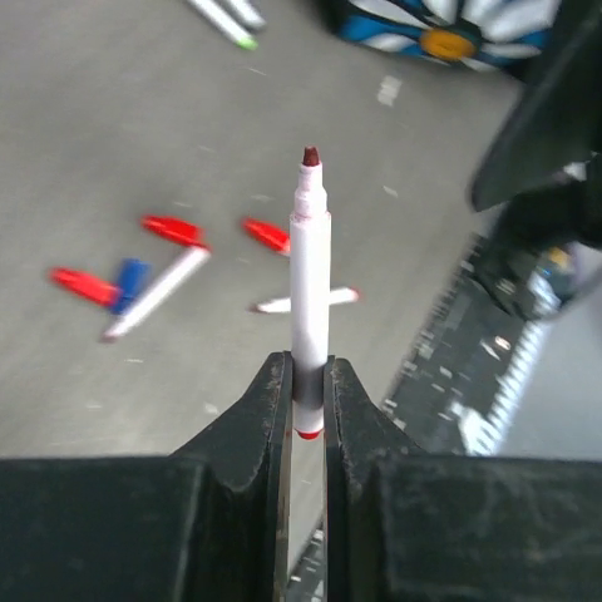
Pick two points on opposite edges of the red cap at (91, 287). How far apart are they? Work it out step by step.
Physical size ~ 3.6 cm
Opposite edges: (54, 270), (116, 299)
Size in pixels = sqrt((116 - 54)**2 + (299 - 270)**2) = 68 px
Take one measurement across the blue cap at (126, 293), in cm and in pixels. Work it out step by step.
Physical size ~ 3.3 cm
Opposite edges: (120, 313), (138, 259)
Size in pixels = sqrt((138 - 120)**2 + (313 - 259)**2) = 57 px
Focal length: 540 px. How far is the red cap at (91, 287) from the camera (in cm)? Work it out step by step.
Distance from the camera = focal length * physical size / size in pixels = 540 * 3.6 / 68 = 28.6 cm
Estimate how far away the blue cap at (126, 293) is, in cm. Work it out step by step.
Distance from the camera = focal length * physical size / size in pixels = 540 * 3.3 / 57 = 31.3 cm
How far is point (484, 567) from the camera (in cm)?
3.1
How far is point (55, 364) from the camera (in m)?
0.30
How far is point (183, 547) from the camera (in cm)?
3.1
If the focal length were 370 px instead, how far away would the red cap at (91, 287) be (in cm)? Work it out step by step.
Distance from the camera = focal length * physical size / size in pixels = 370 * 3.6 / 68 = 19.6 cm
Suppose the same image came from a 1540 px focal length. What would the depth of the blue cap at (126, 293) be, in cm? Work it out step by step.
Distance from the camera = focal length * physical size / size in pixels = 1540 * 3.3 / 57 = 89.2 cm
